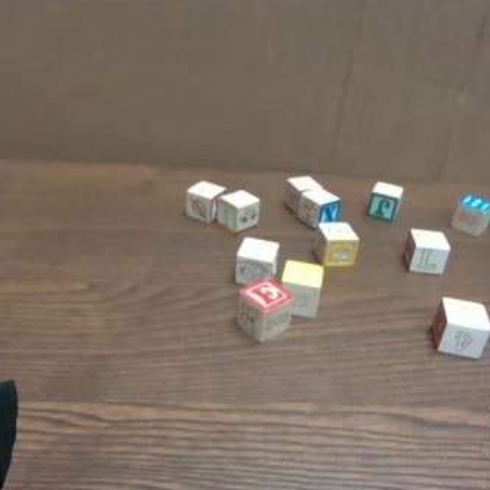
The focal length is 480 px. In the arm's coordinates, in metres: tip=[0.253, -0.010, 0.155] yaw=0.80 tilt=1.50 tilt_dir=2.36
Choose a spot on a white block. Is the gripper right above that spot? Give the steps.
White block: at (461, 323)
Spot straight below the gripper: below the image
Gap right in the image ≈ 0.171 m
Gap up in the image ≈ 0.196 m
Image right, in the arm's axes = (cos(yaw), sin(yaw)) = (cos(0.80), sin(0.80)) = (0.697, 0.717)
Image up, in the arm's axes = (-sin(yaw), cos(yaw)) = (-0.717, 0.697)
Move = gap right × image right + gap up × image up = 0.171 × (0.697, 0.717) + 0.196 × (-0.717, 0.697) = (-0.021, 0.259) m
Goal = tip + move = (0.253, -0.010) + (-0.021, 0.259) = (0.232, 0.249) m
Length of the move = √((-0.021)² + 0.259²) = 0.260 m
Lined up (within 0.02 m)? 0.260 ≥ 0.02, so no
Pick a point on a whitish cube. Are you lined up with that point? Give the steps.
Whitish cube: at (256, 258)
Spot straight below the gripper: below the image
Gap right in the image ≈ 0.029 m
Gap up in the image ≈ 0.265 m
Image right, in the arm's axes = (cos(yaw), sin(yaw)) = (cos(0.80), sin(0.80)) = (0.697, 0.717)
Image up, in the arm's axes = (-sin(yaw), cos(yaw)) = (-0.717, 0.697)
Move = gap right × image right + gap up × image up = 0.029 × (0.697, 0.717) + 0.265 × (-0.717, 0.697) = (-0.170, 0.205) m
Goal = tip + move = (0.253, -0.010) + (-0.170, 0.205) = (0.083, 0.195) m
Length of the move = √((-0.170)² + 0.205²) = 0.266 m
Lined up (within 0.02 m)? 0.266 ≥ 0.02, so no
